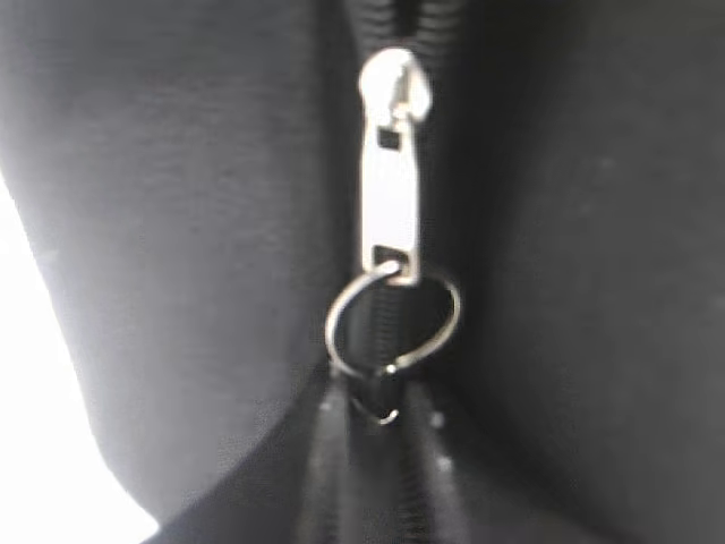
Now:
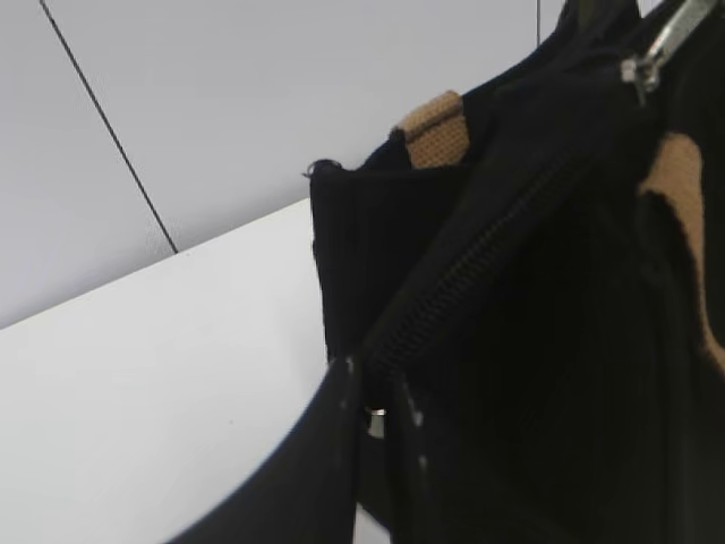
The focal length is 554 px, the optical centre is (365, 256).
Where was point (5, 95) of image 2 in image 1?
out of view
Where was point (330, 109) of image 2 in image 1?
out of view
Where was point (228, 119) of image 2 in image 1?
out of view
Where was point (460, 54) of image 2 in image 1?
out of view
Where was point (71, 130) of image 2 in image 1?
out of view
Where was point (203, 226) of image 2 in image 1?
out of view
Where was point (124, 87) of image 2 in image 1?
out of view
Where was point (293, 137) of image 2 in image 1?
out of view
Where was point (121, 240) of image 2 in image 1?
out of view
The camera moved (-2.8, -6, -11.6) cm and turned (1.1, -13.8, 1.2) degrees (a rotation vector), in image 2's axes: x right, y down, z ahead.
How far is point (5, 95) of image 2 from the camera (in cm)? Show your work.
In image 1: out of view, so can't triangulate
Estimated depth ≈ 43.1 cm
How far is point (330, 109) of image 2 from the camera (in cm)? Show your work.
In image 1: out of view, so can't triangulate
Estimated depth ≈ 57.6 cm
